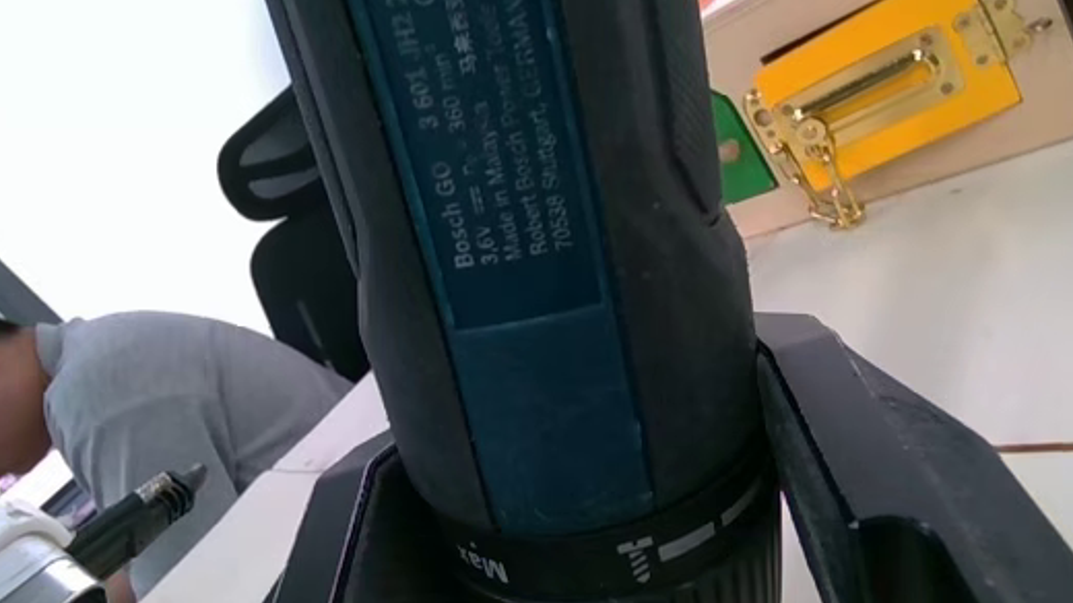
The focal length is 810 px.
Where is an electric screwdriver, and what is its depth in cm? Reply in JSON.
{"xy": [490, 38], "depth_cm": 5.7}
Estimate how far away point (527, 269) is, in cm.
6.2
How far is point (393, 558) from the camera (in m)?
0.07
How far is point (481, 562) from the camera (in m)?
0.07
